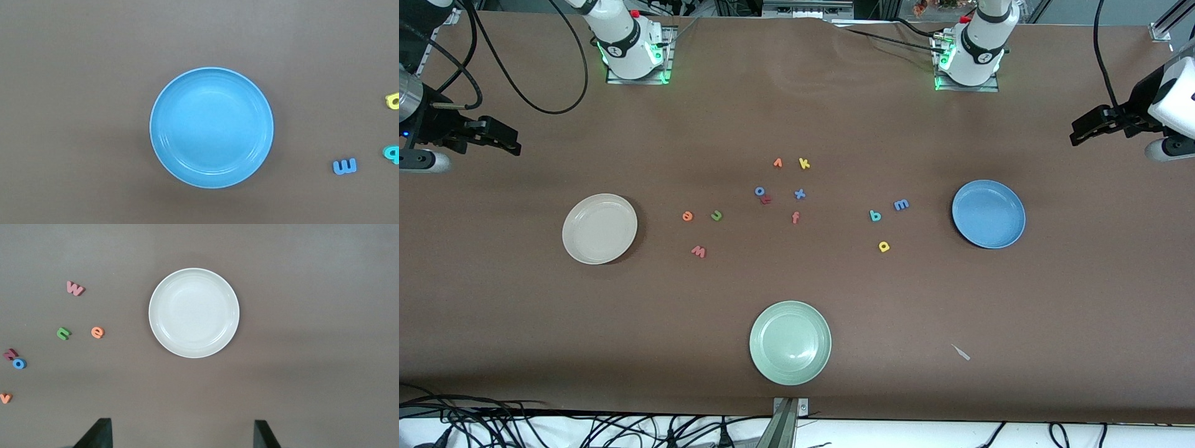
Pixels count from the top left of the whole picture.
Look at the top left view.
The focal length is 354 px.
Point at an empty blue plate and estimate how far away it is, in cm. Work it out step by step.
Position in the image: (211, 127)
Edge pixels: (149, 128), (273, 128)
Size in the image = 273 − 149 = 124 px
Real size ≈ 19.8 cm
Distance = focal length × real size / size in the image = 354 × 19.8 / 124 = 56.5 cm
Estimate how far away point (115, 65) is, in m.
0.58
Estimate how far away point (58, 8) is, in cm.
56.1
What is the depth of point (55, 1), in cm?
55.9
